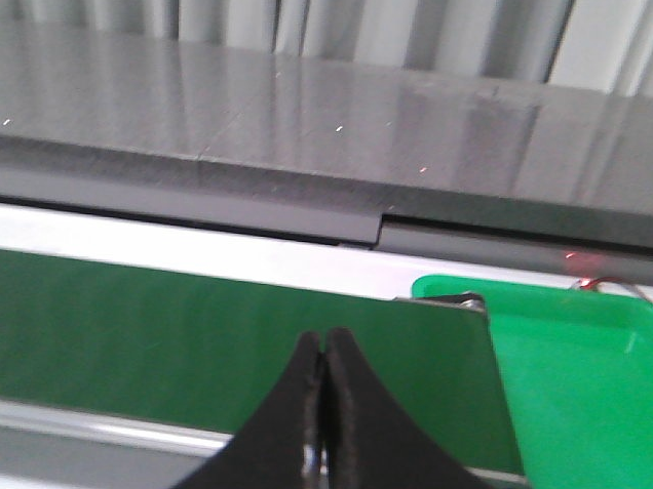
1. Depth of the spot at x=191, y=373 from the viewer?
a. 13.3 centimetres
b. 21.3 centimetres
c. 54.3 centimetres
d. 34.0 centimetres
d.
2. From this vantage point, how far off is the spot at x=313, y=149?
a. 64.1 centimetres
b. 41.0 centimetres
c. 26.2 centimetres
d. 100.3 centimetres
a.
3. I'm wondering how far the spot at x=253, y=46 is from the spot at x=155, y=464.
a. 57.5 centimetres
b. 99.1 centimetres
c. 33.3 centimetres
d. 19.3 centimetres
b.
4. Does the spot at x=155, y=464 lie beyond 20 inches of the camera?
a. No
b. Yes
a.
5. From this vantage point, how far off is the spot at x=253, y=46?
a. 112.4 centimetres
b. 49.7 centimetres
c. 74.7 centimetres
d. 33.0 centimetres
a.
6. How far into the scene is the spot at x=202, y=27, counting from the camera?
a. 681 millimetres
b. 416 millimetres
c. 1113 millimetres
c.
